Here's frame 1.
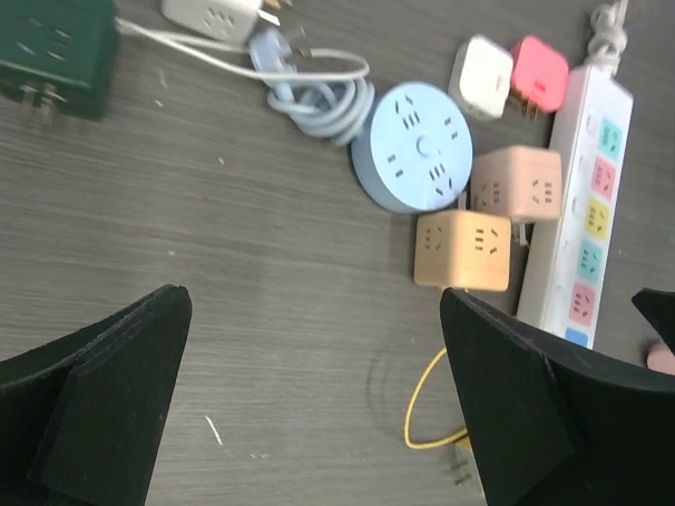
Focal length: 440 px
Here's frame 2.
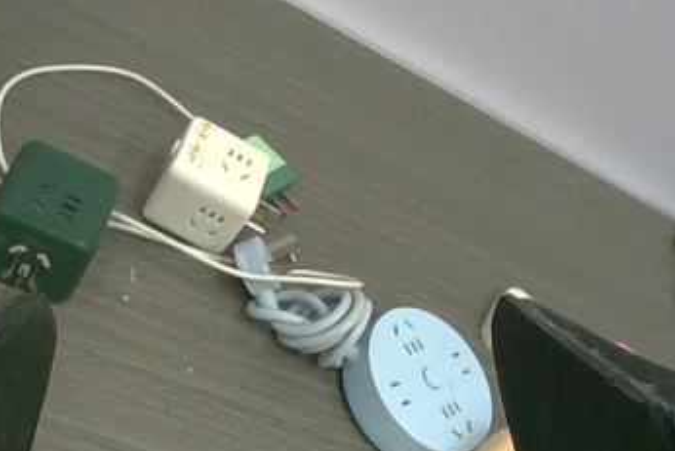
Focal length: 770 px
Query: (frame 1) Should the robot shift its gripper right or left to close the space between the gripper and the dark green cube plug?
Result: Left
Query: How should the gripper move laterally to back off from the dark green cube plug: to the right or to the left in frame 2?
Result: Right
